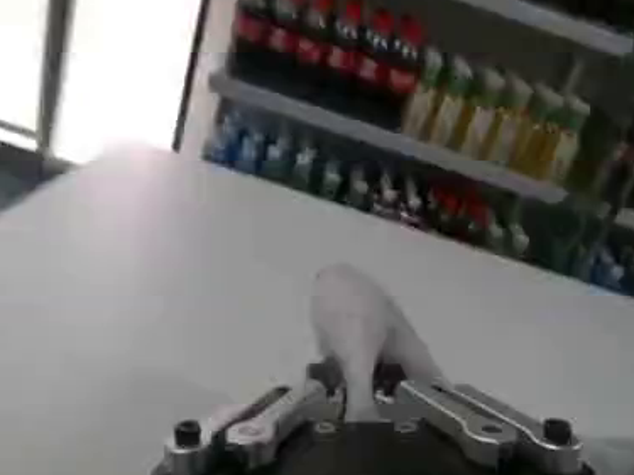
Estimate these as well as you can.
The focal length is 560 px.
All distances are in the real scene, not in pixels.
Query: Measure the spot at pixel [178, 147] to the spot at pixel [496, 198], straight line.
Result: 0.8 meters
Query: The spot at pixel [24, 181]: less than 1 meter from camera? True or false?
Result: False
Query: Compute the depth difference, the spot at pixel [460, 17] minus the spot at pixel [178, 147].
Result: 0.3 meters
